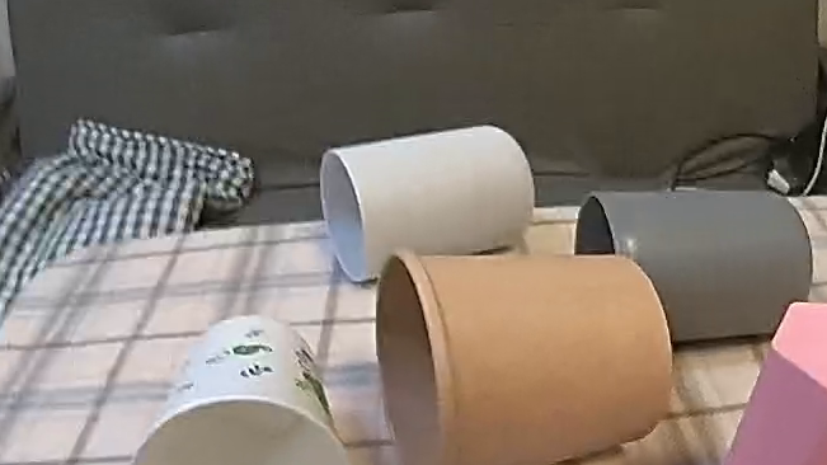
Hey, how wide's the brown paper cup near [512, 360]? Tell me briefly.

It's about 0.071 m across.

What depth would a depth sensor at the camera report for the brown paper cup near [512, 360]? Tell me briefly.

0.240 m from the camera.

Using depth, how far is the grey cup near [724, 257] from the brown paper cup near [512, 360]? Tell me briefly.

0.135 m

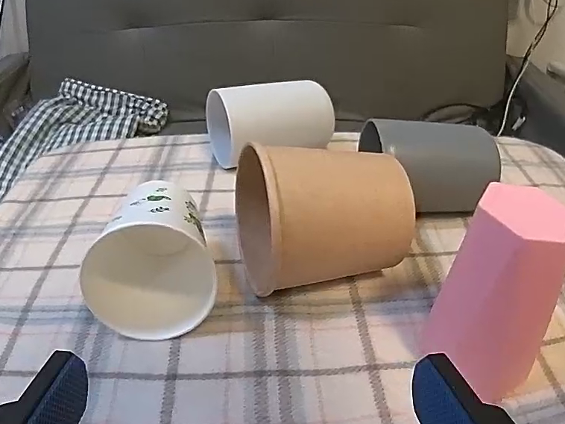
What depth would a depth sensor at the camera report for the grey cup near [449, 162]? Tell me briefly.

0.301 m from the camera.

Using depth, how far is the brown paper cup near [317, 216] from the white cup near [147, 276]? Tell me briefly.

0.096 m

